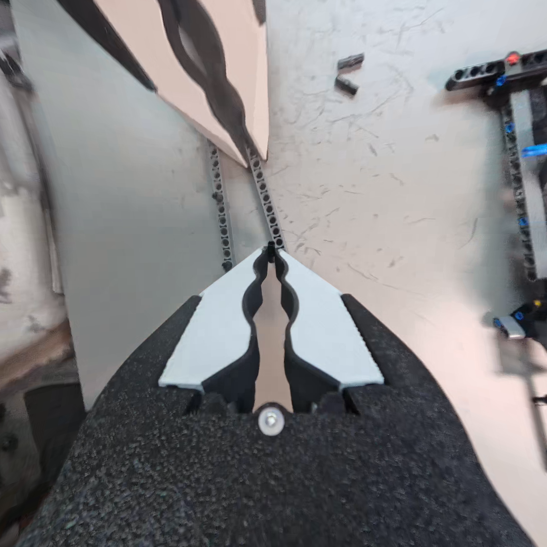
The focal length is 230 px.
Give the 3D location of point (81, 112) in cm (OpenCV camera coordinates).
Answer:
(-14.9, -12.5, 17.8)

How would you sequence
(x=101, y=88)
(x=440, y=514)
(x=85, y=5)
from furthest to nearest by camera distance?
(x=101, y=88) → (x=85, y=5) → (x=440, y=514)

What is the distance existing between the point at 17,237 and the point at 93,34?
0.513 ft

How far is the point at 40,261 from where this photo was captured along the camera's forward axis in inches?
7.27

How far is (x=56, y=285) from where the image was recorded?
199 millimetres

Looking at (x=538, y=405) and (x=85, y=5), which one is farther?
(x=538, y=405)

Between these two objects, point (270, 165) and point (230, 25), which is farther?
point (270, 165)

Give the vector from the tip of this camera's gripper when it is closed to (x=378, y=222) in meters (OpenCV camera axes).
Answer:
(0.073, -0.021, 0.007)

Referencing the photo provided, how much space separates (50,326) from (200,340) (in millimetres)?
216

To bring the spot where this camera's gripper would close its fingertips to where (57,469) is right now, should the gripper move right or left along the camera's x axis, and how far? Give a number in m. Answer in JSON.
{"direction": "left", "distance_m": 0.185}

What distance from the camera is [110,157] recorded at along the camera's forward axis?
0.180 metres

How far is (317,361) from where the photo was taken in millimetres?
69

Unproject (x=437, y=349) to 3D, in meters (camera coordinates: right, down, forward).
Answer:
(0.117, 0.054, 0.163)

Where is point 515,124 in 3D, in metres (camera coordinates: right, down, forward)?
(0.139, -0.086, 0.132)

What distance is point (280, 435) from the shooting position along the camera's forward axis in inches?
1.97

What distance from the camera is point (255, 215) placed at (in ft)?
0.561

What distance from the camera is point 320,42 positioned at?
0.151m

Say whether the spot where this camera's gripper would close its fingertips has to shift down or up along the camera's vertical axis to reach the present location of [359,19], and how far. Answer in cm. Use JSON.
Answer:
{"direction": "up", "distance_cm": 14.7}

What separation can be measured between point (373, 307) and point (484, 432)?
11.8 cm

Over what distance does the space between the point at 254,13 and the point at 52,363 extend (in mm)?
332

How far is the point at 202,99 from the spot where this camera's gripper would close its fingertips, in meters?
0.094

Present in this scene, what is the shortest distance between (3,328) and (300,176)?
27.2 centimetres

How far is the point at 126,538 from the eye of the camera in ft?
0.122

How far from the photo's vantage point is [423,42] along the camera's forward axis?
143 mm

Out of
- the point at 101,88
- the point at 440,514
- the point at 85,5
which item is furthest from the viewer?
the point at 101,88

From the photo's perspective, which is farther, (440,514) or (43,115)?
(43,115)

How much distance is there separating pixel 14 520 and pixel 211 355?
68.2 cm
